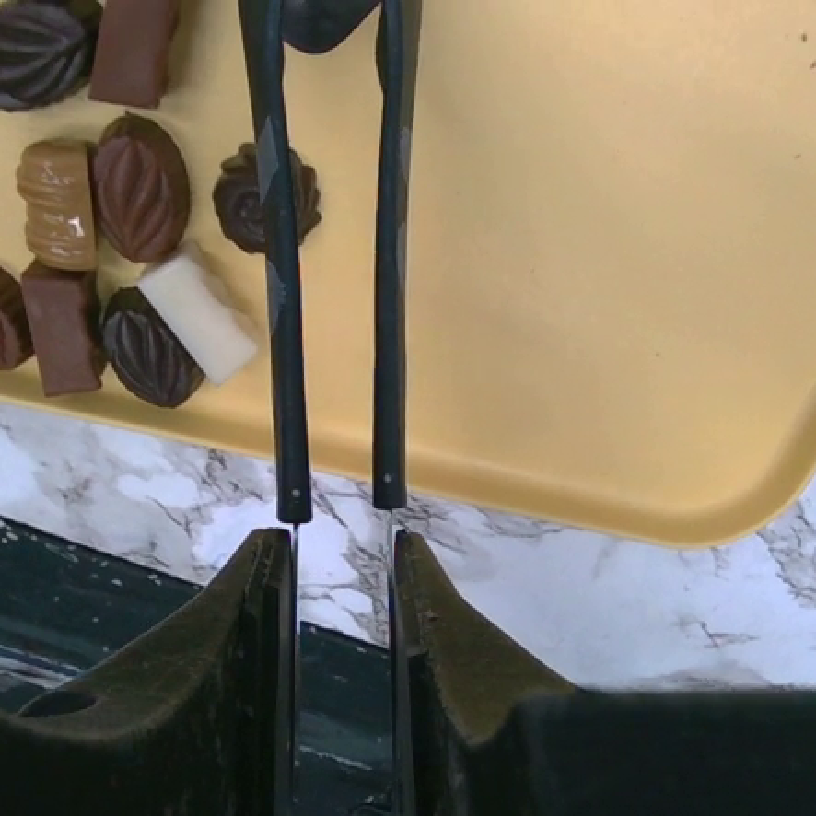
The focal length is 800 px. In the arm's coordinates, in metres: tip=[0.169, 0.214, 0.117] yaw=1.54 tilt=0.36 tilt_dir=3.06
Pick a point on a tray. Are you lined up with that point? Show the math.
Tray: at (691, 242)
Going straight down, the gripper lands at: (349, 339)
Offset right in the picture ≈ 0.097 m
Offset up in the picture ≈ 0.028 m
Picture right, in the arm's axes = (cos(yaw), sin(yaw)) = (cos(1.54), sin(1.54)) = (0.031, 1.000)
Picture up, in the arm's axes = (-sin(yaw), cos(yaw)) = (-1.000, 0.031)
Move = offset right × picture right + offset up × picture up = 0.097 × (0.031, 1.000) + 0.028 × (-1.000, 0.031) = (-0.025, 0.098) m
New position = tip + move = (0.169, 0.214) + (-0.025, 0.098) = (0.144, 0.312) m
Length of the move = √((-0.025)² + 0.098²) = 0.101 m
Lined up (within 0.02 m)? 0.101 ≥ 0.02, so no
